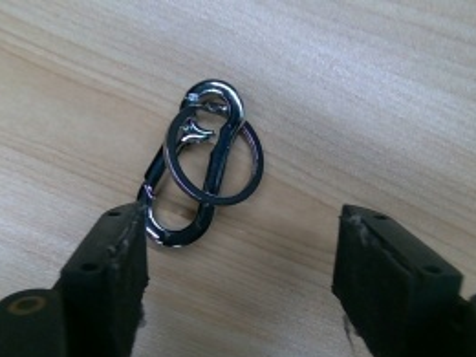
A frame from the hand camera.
What's the grasp width for the small metal carabiner clip? -> Maybe 29 millimeters.
Quick question, how long is the small metal carabiner clip? -> Somewhere around 47 millimeters.
What distance is the small metal carabiner clip from the camera at? -> Depth: 115 millimeters.
